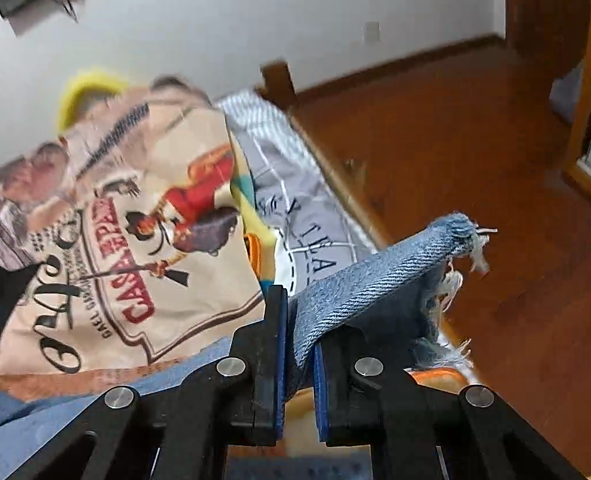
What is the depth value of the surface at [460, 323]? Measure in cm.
Roughly 82.7cm
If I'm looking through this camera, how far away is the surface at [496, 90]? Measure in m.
Roughly 1.380m
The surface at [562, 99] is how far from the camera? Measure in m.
Roughly 1.057m
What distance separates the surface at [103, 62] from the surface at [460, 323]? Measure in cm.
Roughly 154.7cm
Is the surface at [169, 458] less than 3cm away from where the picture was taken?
No
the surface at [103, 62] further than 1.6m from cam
No
